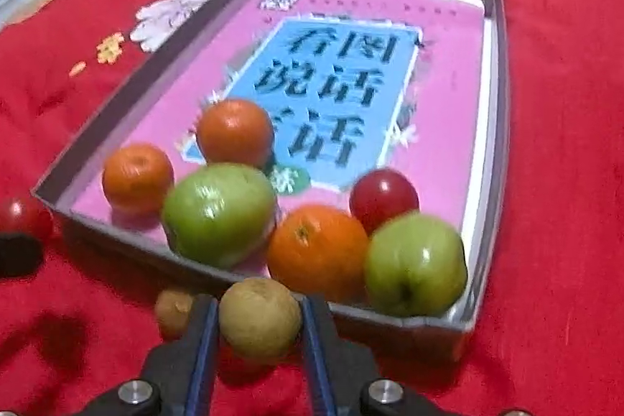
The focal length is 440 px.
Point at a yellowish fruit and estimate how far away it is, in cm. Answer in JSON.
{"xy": [261, 319], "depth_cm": 11.3}
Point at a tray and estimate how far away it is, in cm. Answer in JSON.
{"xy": [373, 62], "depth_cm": 28.7}
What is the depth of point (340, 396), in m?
0.08
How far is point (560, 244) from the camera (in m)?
0.17
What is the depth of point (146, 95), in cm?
29.7
